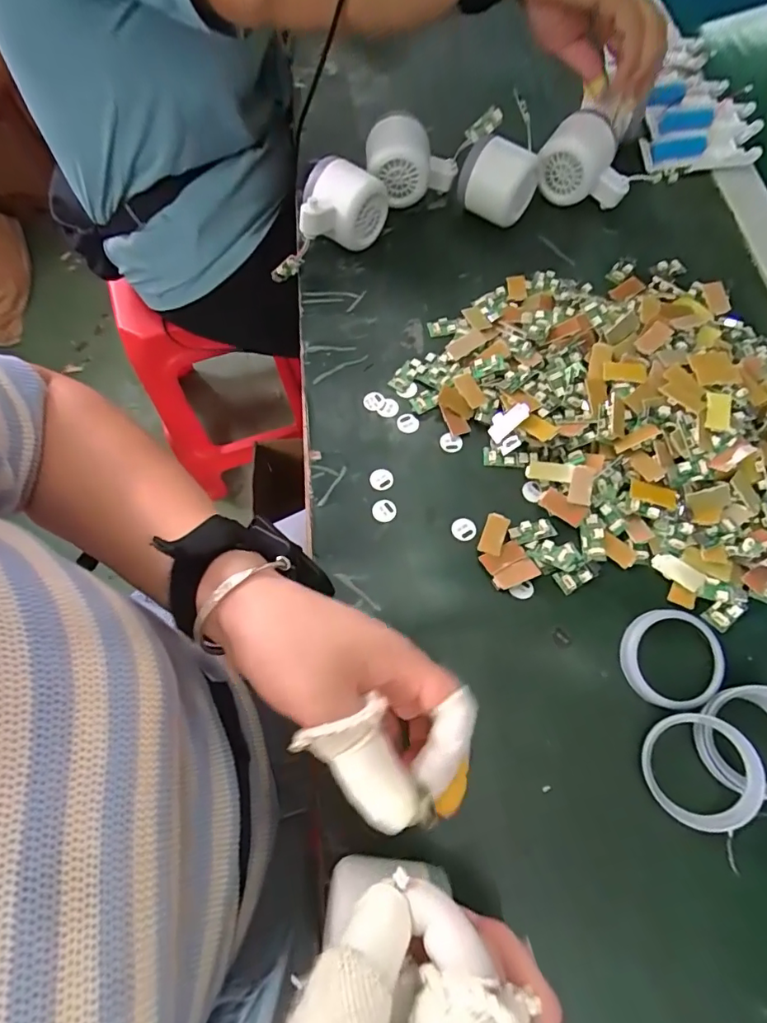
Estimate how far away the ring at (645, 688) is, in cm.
31.4
